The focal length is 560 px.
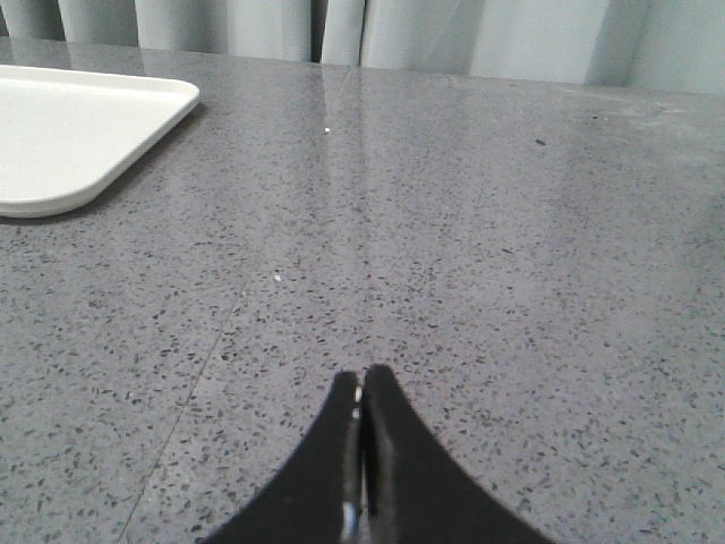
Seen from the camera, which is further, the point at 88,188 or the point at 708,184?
the point at 708,184

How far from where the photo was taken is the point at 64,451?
0.168 m

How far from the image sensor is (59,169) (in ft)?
1.076

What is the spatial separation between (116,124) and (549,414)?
345 mm

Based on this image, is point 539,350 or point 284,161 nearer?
point 539,350

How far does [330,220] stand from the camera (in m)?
0.299

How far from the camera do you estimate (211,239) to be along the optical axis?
27.5 cm

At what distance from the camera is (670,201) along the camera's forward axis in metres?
0.346

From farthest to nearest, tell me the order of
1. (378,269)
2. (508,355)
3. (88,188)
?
(88,188) → (378,269) → (508,355)

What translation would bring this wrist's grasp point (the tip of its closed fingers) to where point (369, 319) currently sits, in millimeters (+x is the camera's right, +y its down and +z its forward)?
(1, -7, 113)

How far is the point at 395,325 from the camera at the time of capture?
0.227 m

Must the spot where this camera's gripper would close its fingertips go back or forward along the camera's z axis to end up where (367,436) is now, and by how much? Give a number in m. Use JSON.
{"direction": "back", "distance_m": 0.029}

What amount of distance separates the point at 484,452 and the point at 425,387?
0.031 metres

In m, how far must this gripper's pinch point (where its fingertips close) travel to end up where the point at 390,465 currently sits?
0.039

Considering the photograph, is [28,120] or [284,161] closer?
[284,161]

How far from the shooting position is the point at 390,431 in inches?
3.40

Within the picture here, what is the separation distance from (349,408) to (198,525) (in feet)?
0.278

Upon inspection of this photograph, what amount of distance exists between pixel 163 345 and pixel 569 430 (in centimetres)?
14.7

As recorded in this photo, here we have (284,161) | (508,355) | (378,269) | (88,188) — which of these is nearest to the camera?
(508,355)

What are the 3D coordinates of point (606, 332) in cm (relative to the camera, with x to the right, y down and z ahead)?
(10.2, 3.0, 23.2)

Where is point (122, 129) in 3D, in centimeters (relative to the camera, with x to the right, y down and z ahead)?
(-16.3, -8.9, 38.8)

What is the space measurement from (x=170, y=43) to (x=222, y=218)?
0.396 metres

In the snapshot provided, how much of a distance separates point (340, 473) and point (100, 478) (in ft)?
0.382

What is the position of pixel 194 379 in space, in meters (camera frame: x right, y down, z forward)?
(-0.058, 0.042, 0.196)

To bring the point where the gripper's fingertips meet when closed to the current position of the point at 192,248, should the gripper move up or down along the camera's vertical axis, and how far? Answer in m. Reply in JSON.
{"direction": "up", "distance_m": 0.037}

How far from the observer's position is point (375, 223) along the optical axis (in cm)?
29.9

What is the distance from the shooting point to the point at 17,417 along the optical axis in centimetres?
17.7
